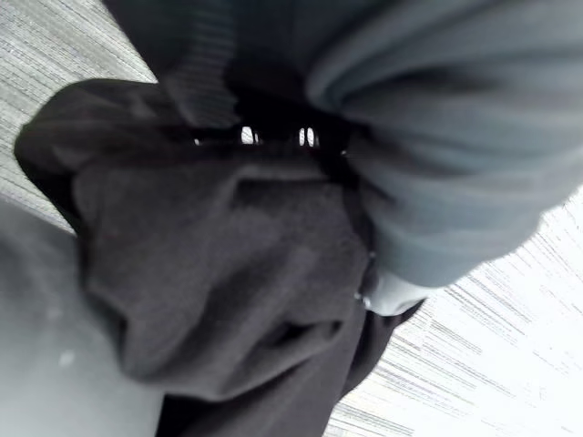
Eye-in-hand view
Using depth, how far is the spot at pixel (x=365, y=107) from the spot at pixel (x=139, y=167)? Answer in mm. 52mm
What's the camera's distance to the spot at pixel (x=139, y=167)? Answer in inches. 2.5in
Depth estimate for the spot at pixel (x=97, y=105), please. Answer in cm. 8.0cm
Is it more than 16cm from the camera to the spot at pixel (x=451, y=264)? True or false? False
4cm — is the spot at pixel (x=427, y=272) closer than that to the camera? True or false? False
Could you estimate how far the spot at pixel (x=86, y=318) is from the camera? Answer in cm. 6.8cm
